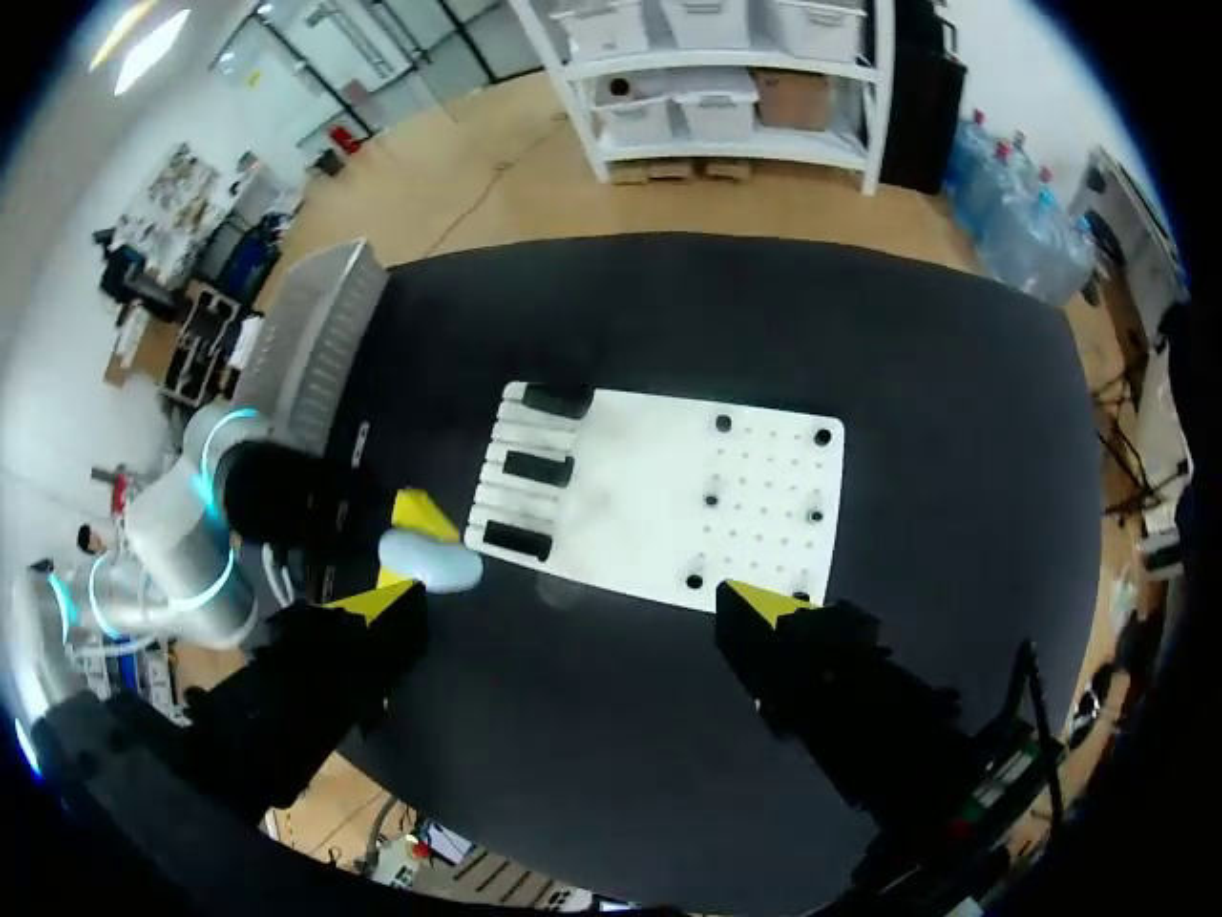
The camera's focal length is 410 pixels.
Q1. Quick check: width of the white board at column 629, row 497?
A1. about 158mm

Q2. Could you check which is nearer to the camera, the black stands at column 541, row 469 or the grey plastic box at column 316, row 335?
A2. the black stands

Q3. From the camera, how far is the white board at column 629, row 497?
A3. about 308mm

Q4. Using depth, how far is the grey plastic box at column 316, row 335 from the black stands at column 541, row 469?
A4. about 354mm

